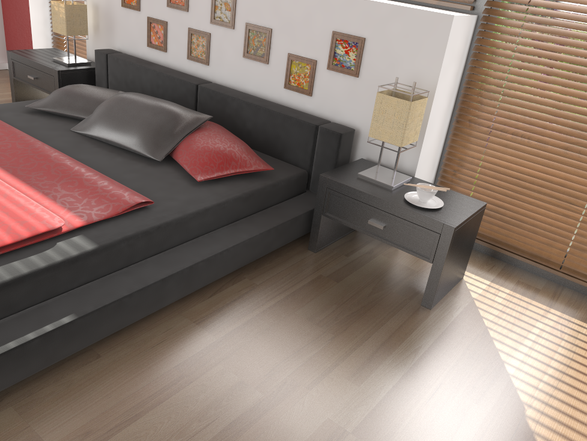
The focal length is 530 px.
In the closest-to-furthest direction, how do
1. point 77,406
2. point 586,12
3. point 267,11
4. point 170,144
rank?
point 77,406 < point 586,12 < point 170,144 < point 267,11

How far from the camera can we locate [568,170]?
257cm

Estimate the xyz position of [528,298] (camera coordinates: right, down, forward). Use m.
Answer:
(1.15, 0.38, 2.62)

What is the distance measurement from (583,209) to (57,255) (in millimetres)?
2360

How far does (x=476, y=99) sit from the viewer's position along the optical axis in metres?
2.75

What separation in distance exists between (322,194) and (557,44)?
1.31 m

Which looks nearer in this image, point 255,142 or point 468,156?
point 468,156

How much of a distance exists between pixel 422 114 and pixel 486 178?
0.61 metres

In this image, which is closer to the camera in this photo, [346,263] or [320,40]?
[346,263]

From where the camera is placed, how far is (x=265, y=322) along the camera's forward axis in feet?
7.18

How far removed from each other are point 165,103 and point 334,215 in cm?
112

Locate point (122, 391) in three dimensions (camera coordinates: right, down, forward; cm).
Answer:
(-57, 57, 176)

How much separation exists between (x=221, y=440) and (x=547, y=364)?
137 cm

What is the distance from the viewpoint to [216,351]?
2.00 meters

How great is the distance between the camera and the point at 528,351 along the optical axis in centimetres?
224

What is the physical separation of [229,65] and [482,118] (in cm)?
156

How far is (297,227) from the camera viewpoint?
270cm

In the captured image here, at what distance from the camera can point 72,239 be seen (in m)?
1.98

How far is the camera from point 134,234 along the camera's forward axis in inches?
82.0

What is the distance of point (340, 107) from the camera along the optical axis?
293 cm

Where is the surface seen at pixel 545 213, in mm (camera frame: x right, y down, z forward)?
(1272, -36, 2697)

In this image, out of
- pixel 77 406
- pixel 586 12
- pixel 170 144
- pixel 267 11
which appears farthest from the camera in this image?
pixel 267 11

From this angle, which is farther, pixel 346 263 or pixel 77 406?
pixel 346 263
